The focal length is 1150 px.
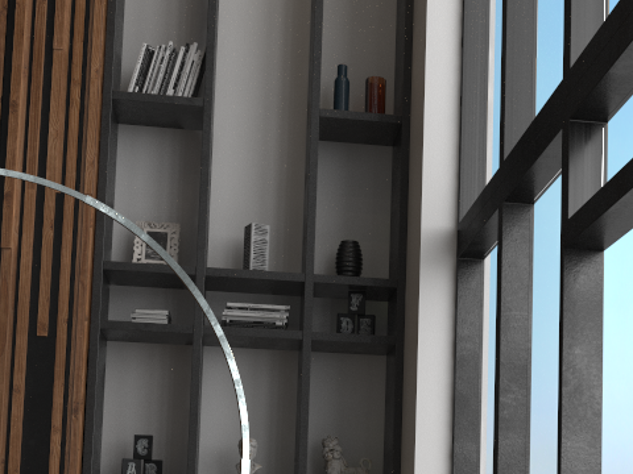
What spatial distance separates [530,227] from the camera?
4.31 m

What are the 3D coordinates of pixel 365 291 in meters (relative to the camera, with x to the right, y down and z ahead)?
(0.24, 0.27, 5.71)

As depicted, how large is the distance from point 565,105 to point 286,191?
2611 millimetres

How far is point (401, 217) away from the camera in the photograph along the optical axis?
5.68 metres

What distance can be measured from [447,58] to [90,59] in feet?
5.34

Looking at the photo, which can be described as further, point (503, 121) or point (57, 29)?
point (57, 29)

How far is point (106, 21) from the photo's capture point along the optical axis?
5.89 metres

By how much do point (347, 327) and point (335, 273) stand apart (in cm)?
40

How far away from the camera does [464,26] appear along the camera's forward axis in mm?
5451

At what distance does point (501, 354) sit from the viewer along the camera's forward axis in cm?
420

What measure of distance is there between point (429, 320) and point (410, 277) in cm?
38

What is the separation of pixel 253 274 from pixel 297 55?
129cm

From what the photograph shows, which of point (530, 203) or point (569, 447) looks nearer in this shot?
point (569, 447)

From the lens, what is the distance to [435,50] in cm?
545

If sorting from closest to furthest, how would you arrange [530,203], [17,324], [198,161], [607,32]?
[607,32], [530,203], [17,324], [198,161]

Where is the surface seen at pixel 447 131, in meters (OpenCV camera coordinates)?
(0.60, -0.47, 5.36)

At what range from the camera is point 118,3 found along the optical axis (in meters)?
5.89

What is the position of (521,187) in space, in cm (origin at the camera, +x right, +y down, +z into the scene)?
(73, -18, 417)

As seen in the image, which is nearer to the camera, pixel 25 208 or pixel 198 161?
pixel 25 208

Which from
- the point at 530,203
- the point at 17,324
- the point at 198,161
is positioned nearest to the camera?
the point at 530,203

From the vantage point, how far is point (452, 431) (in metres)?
4.98

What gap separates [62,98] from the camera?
553cm

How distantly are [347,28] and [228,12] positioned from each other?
2.00ft
